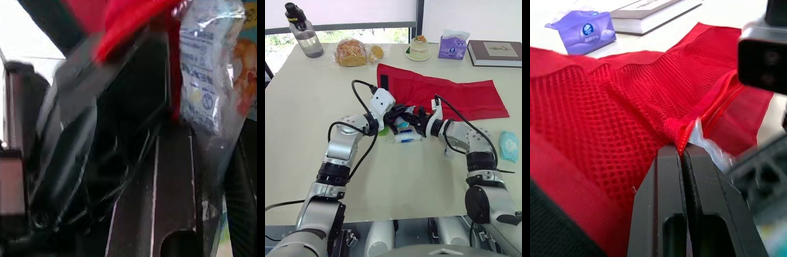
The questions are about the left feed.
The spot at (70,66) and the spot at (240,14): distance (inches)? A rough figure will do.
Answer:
2 inches
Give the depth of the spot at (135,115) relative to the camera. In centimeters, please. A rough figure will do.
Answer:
9 centimeters
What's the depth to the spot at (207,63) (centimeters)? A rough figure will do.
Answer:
7 centimeters
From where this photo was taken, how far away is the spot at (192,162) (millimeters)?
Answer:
67 millimeters
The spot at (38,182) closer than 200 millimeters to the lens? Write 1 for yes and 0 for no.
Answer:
1
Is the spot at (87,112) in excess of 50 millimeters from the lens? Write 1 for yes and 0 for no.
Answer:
1
